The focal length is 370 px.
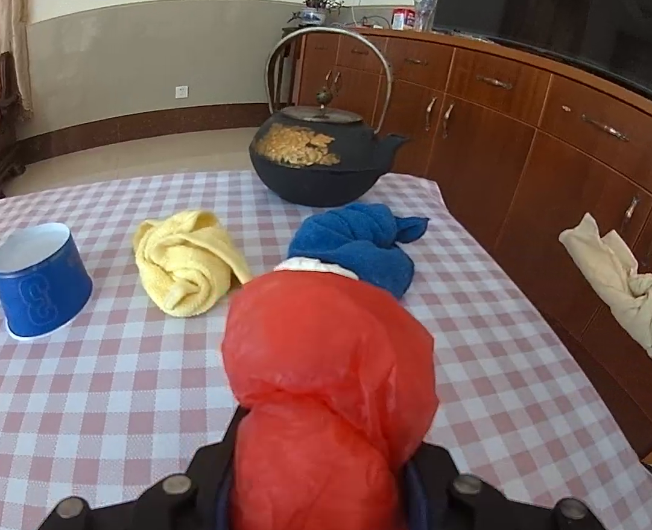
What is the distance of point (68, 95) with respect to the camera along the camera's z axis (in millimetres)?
1784

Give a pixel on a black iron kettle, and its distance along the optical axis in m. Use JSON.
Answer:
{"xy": [318, 157], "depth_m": 0.338}

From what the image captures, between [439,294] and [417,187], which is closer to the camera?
[439,294]

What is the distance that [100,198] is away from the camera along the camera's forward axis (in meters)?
0.38

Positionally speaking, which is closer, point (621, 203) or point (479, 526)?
point (479, 526)

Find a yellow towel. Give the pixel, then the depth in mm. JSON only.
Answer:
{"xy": [186, 265], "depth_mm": 226}

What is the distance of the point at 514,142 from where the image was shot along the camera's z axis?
0.93m

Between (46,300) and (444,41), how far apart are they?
1315 mm

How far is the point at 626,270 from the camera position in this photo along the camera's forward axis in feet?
0.60

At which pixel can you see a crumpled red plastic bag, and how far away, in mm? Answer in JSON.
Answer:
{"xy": [330, 391], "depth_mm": 87}

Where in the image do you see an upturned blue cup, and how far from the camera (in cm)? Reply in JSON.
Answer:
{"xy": [41, 288], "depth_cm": 19.2}

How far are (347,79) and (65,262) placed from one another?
5.454 feet

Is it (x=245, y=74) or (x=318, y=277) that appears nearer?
(x=318, y=277)

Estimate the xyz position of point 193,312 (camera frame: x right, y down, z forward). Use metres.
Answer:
(-0.087, 0.030, 0.229)

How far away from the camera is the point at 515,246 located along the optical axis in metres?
1.00

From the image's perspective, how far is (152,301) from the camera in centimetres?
24.3

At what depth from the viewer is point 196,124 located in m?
2.35

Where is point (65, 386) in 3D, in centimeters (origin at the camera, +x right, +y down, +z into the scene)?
(-15.6, 6.6, 17.0)

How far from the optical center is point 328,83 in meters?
1.75

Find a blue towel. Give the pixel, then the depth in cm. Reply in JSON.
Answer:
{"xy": [362, 247], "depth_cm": 25.5}

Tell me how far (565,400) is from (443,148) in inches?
44.27

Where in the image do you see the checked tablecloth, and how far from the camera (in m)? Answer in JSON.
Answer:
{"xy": [29, 391], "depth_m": 0.161}

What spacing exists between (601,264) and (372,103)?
146.4cm
